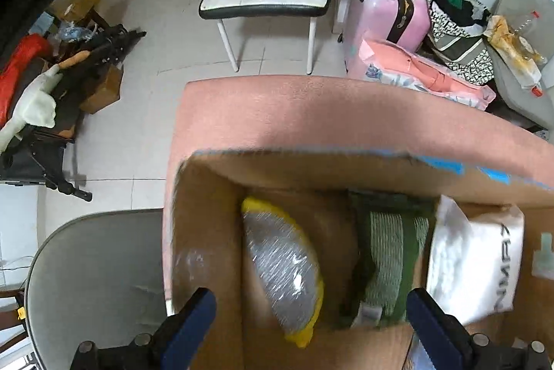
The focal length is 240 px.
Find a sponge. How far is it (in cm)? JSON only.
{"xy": [285, 271], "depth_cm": 17.0}
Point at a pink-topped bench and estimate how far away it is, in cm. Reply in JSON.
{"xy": [347, 120], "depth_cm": 21.3}
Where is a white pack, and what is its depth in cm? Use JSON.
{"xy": [478, 263], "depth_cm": 15.5}
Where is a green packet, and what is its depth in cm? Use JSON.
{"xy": [389, 263], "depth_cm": 16.3}
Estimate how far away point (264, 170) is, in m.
0.130
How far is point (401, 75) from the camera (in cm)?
59.1
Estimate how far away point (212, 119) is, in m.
0.209
